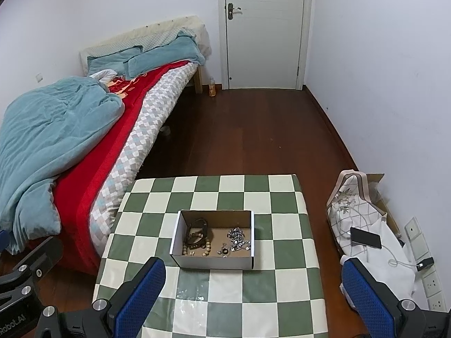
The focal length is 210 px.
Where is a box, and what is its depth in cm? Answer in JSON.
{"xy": [221, 221], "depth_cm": 52.9}
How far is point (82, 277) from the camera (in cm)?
81.2
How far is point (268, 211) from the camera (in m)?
0.58
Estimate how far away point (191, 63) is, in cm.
157.0
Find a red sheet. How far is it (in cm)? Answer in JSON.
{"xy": [77, 187], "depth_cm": 55.9}
